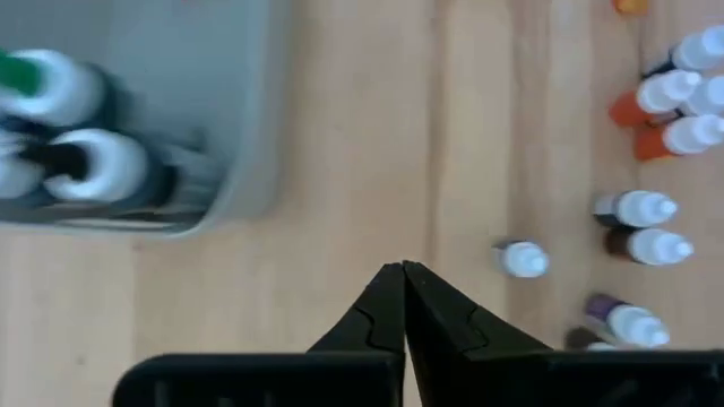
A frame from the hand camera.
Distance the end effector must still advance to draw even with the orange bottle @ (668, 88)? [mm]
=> 90 millimetres
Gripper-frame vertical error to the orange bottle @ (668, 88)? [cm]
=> Up by 4.9 centimetres
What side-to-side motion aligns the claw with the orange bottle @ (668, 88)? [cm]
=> Right by 13.8 centimetres
